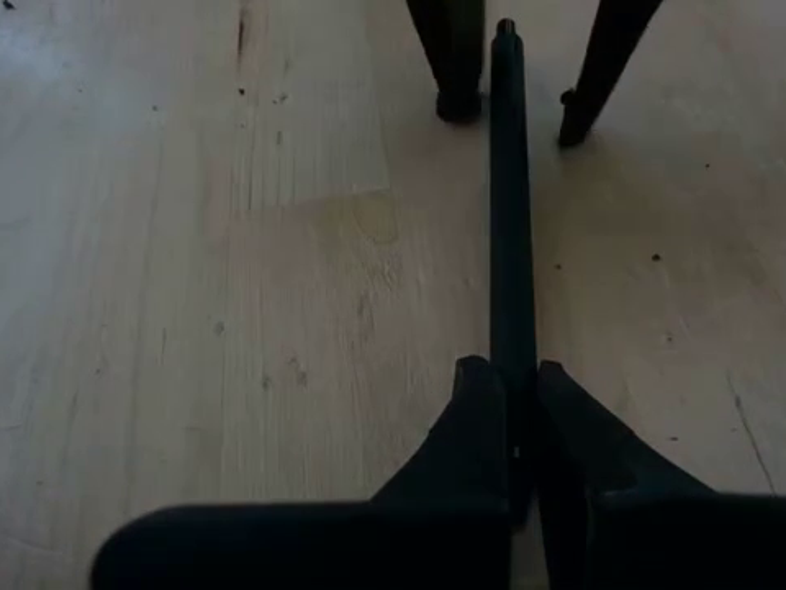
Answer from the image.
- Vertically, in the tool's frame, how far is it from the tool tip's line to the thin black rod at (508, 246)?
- 30 mm up
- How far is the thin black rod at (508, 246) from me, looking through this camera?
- roughly 103 mm
